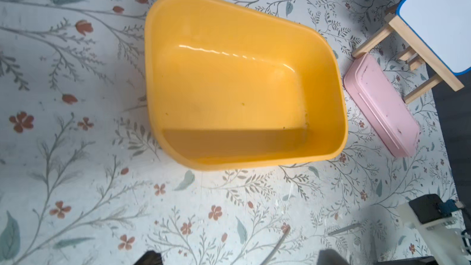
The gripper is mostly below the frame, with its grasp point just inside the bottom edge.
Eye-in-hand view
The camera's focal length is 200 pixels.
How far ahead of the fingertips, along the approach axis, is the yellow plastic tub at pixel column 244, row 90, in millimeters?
217 millimeters
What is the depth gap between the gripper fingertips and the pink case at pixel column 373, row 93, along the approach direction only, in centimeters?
30.2 centimeters
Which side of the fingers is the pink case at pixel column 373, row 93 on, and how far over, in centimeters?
24.7 centimeters to the right
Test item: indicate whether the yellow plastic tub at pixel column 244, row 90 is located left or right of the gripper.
Right
